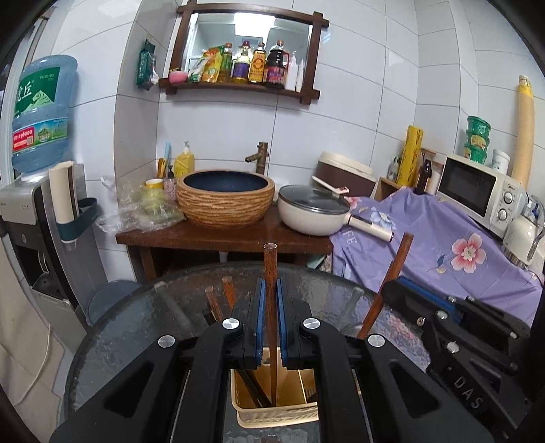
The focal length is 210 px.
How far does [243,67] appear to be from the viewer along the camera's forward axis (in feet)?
2.330

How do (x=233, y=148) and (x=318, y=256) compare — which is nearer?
(x=318, y=256)

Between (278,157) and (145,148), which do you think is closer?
(145,148)

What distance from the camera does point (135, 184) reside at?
63.3 cm

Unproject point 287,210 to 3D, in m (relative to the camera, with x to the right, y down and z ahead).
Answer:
(0.053, -0.067, 0.739)

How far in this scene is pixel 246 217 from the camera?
0.714 m

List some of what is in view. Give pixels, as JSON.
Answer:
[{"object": "cream utensil basket", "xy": [273, 414]}, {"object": "round glass counter", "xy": [136, 327]}]

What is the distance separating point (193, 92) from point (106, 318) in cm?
98.6

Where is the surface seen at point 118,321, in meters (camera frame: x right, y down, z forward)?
(-0.322, 0.191, 0.317)

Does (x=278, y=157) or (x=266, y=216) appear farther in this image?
(x=278, y=157)

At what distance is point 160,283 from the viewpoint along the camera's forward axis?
1.470 feet

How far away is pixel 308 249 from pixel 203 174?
0.552m

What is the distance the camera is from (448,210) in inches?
27.27

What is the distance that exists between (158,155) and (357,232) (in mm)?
1001

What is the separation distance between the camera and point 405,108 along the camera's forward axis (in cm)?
95.0

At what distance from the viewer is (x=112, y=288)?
2.196ft

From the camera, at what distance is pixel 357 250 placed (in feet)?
2.414

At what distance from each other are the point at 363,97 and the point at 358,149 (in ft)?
1.034
